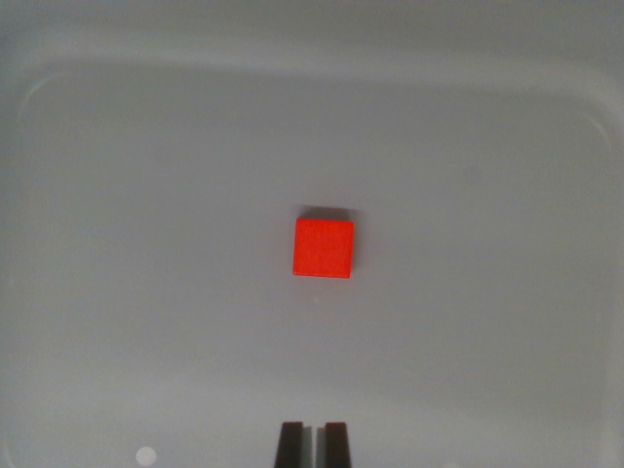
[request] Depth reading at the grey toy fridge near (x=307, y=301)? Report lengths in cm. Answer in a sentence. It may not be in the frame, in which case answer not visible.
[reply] not visible
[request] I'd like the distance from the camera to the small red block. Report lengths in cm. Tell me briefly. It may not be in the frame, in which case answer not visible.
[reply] Roughly 45.4 centimetres.
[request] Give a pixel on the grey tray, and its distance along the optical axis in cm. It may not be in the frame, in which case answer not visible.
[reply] (x=39, y=88), 46.2 centimetres
